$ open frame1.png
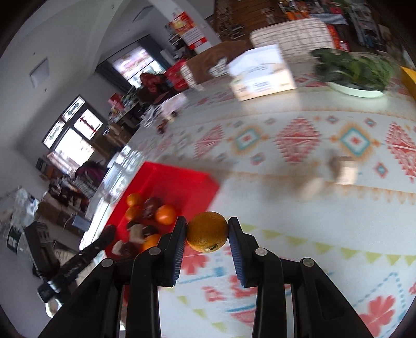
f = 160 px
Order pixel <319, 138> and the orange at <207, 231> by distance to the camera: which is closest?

It looks like the orange at <207, 231> is nearer.

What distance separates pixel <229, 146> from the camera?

It's 284 millimetres away.

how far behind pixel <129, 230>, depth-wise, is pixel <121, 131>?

That's about 3636 millimetres.

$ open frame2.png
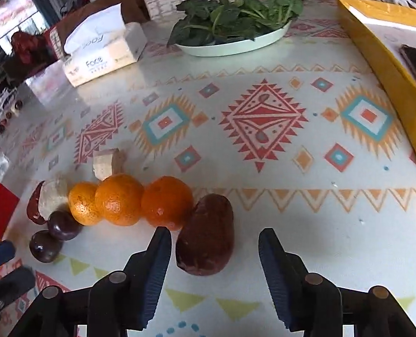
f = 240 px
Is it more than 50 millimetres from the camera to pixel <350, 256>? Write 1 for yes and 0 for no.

1

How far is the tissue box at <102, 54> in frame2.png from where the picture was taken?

321 millimetres.

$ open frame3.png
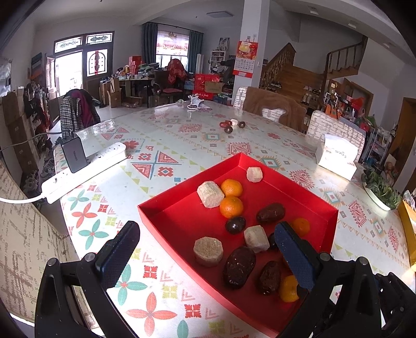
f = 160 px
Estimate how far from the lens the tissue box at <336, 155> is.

I'd say 361 millimetres.

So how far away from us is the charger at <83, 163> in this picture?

About 244 millimetres from the camera.

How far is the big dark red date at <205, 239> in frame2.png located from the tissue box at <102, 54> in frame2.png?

Somewhere around 349 millimetres.

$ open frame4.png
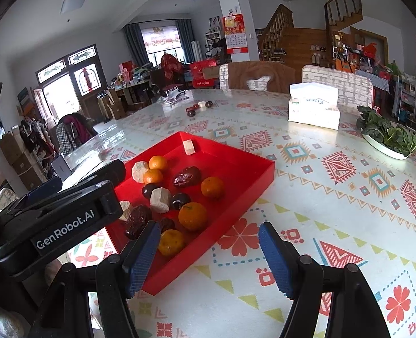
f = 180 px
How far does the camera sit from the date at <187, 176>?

The date at <187, 176> sits about 267 millimetres away.

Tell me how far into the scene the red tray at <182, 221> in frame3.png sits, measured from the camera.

218 millimetres.

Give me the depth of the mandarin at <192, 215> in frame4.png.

Maybe 197 millimetres.

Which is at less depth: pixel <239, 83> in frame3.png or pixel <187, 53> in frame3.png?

Should be pixel <239, 83> in frame3.png.

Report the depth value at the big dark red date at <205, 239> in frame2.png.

Roughly 110 millimetres.

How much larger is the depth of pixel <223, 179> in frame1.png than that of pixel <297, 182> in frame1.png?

Approximately 75 millimetres.

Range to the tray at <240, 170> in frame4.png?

Maybe 290 millimetres.

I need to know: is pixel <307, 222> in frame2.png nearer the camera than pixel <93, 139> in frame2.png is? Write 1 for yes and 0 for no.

1

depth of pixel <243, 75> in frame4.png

903 millimetres, roughly.

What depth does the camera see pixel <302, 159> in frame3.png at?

424 millimetres.

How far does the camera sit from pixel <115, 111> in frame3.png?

Roughly 3067 millimetres from the viewpoint.

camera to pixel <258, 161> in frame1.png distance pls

The camera is 226 millimetres from pixel <258, 161> in frame1.png.

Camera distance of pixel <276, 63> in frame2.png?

About 234 millimetres from the camera.

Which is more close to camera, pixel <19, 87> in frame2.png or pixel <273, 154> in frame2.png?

Pixel <273, 154> in frame2.png is the nearer one.

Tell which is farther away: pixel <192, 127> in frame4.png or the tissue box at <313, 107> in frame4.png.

Looks like pixel <192, 127> in frame4.png.

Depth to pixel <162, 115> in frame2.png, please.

Close to 229 millimetres.

